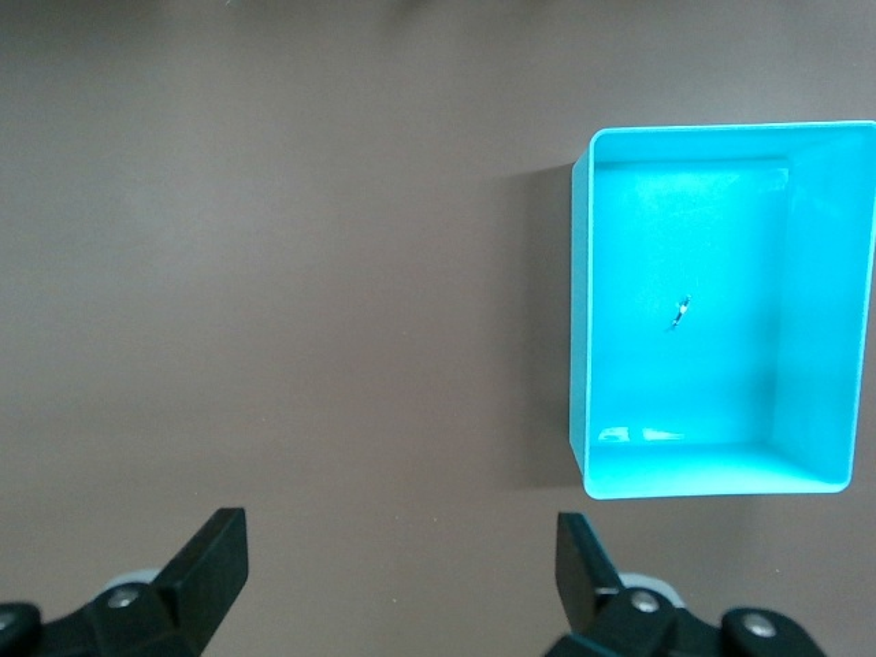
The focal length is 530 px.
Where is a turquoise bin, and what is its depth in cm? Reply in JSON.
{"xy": [722, 238], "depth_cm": 53.9}
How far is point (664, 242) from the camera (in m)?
0.541
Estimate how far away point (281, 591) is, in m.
0.606
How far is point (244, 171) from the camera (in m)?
0.536
